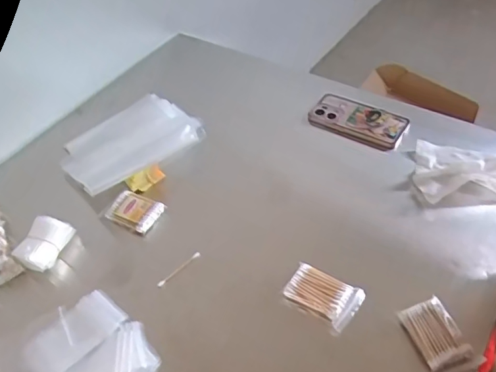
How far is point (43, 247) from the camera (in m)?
0.682
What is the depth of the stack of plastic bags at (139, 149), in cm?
81.7
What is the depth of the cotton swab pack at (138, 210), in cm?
74.1
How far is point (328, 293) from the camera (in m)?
0.610
